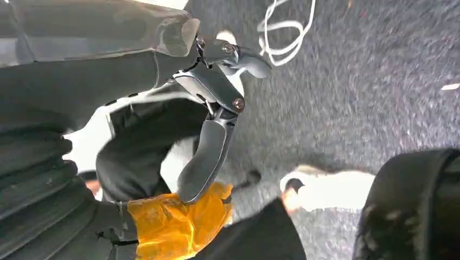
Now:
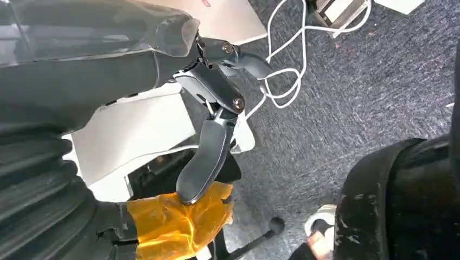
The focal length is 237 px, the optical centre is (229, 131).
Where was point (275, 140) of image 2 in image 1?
[265, 97]
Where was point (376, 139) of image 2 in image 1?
[365, 111]
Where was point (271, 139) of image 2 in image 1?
[261, 96]
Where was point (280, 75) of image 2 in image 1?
[282, 30]
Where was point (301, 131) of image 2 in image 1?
[293, 92]
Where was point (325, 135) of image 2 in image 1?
[316, 99]
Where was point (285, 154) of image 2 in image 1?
[272, 112]
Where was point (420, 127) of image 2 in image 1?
[410, 106]
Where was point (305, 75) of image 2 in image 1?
[309, 33]
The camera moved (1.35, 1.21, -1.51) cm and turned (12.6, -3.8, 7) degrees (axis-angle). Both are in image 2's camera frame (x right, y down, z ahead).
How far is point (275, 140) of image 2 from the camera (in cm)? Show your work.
In image 1: (265, 97)
Lens distortion: small
With the camera's turn undone = (265, 97) rotated by (-12.6, 3.8, -7) degrees = (280, 144)
Disparity in x = 280 - 275 = 5 px, too small to triangulate
Depth by eye ≈ 84.7 cm
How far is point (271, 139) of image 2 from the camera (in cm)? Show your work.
In image 1: (261, 96)
Lens distortion: small
With the camera's turn undone = (261, 96) rotated by (-12.6, 3.8, -7) degrees = (275, 144)
Disparity in y = 144 - 139 = 5 px, too small to triangulate
Depth by eye ≈ 86.3 cm
